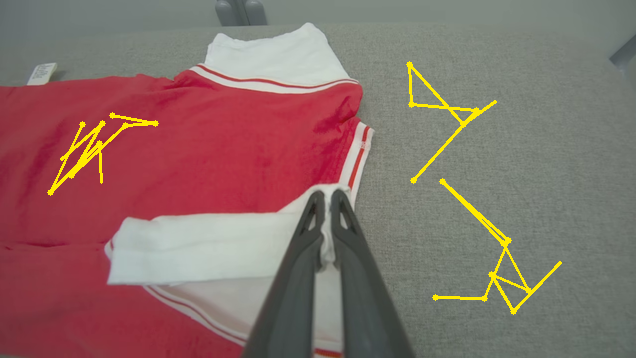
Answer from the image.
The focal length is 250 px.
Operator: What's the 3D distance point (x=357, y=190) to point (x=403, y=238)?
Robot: About 1.8 inches, straight-line.
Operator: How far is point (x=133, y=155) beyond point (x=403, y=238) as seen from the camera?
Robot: It's 1.3 inches farther away.
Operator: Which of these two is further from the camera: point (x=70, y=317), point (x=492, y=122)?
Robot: Point (x=492, y=122) is further away.
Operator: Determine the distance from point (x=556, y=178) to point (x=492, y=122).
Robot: I get 2.6 inches.
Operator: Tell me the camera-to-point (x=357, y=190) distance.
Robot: Its depth is about 7.3 inches.
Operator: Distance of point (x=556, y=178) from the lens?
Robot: 7.4 inches or so.
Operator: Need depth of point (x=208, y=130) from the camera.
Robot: Maybe 8.2 inches.
